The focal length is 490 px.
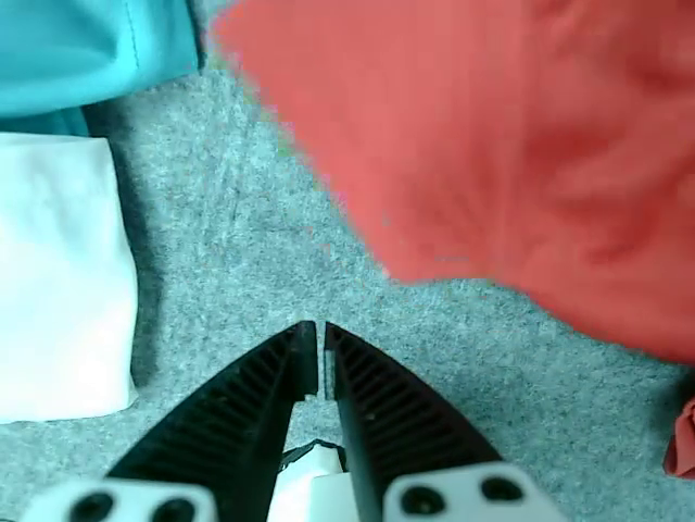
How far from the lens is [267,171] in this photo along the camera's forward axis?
17.2 cm

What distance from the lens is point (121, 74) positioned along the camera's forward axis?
0.141 m

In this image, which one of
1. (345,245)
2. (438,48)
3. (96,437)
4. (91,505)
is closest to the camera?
(91,505)

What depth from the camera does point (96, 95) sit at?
141mm

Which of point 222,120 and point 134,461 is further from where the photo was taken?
point 222,120

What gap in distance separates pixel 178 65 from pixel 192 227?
0.184ft

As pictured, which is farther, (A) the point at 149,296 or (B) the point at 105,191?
(A) the point at 149,296

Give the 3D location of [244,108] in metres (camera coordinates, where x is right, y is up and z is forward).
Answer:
(-0.030, 0.048, 0.164)

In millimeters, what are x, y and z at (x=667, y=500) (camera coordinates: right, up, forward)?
(156, -115, 230)

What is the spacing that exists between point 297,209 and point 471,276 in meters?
0.070

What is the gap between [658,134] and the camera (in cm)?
16.4

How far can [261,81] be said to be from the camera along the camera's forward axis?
160 mm

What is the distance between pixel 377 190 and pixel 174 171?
0.071 meters

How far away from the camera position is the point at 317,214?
178 mm

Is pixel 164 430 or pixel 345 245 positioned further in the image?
pixel 345 245

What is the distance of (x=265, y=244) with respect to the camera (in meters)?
0.182

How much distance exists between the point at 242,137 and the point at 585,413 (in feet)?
0.589

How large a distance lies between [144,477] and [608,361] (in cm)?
18.7

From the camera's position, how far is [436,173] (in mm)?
171

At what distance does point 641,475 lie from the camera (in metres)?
0.224

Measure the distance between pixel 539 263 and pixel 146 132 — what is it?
14.6cm

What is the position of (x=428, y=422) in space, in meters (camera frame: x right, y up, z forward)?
(0.018, -0.031, 0.093)

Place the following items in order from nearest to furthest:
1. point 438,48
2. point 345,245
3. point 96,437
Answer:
point 438,48
point 345,245
point 96,437
